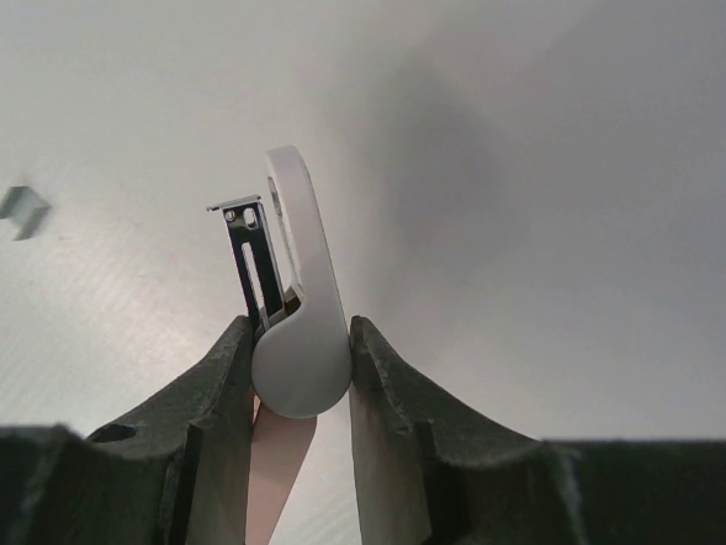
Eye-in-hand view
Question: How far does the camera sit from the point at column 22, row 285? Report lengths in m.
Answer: 0.198 m

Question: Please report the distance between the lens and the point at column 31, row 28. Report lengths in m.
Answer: 0.178 m

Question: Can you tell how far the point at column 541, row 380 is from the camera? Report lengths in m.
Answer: 0.186 m

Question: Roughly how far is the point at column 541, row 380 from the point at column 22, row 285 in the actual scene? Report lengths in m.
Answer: 0.198 m

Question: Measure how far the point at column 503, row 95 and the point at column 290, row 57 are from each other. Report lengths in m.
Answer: 0.070 m

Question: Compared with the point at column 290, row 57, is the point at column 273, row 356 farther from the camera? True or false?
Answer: false

